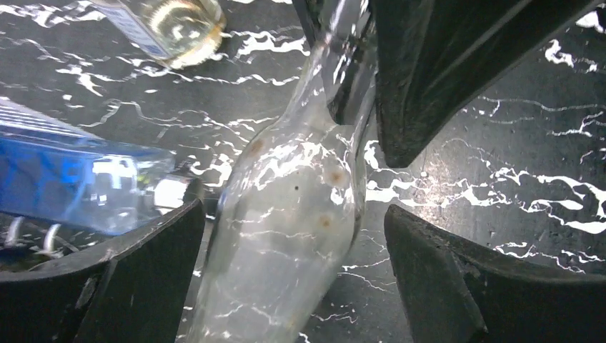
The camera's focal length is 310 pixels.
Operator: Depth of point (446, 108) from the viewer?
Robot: It's 101 millimetres away.
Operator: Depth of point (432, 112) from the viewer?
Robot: It's 99 millimetres away.
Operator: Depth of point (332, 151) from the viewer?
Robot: It's 98 millimetres away.
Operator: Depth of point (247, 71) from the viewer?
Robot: It's 298 millimetres away.
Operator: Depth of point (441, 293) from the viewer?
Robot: It's 93 millimetres away.
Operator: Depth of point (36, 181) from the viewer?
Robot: It's 229 millimetres away.
